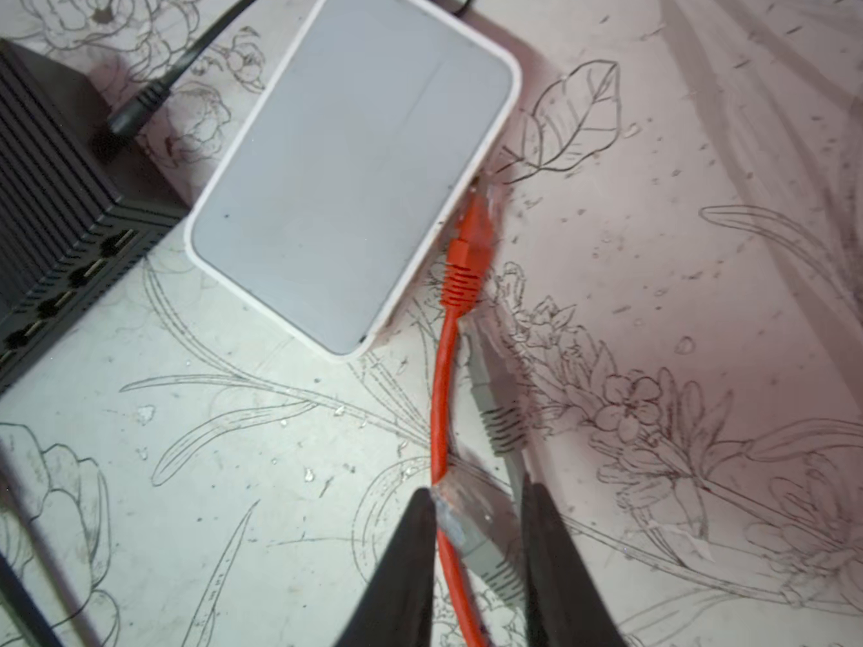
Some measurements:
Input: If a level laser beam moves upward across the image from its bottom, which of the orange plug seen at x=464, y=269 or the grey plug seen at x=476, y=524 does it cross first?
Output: the grey plug
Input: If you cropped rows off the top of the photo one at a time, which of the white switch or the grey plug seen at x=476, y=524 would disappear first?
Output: the white switch
